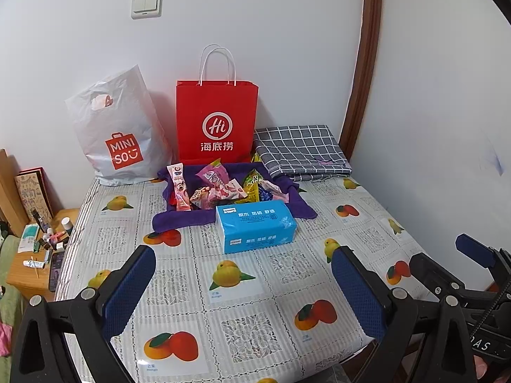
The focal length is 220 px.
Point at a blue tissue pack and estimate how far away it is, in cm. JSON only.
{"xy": [255, 228], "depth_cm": 41.3}
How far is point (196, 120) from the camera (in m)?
0.566
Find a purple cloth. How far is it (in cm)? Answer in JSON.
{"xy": [173, 220], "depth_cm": 45.7}
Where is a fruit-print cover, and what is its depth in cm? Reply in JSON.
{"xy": [247, 311], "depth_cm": 32.1}
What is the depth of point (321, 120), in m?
0.815
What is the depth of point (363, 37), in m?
0.610
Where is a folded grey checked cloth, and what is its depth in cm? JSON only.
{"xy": [300, 149], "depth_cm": 74.4}
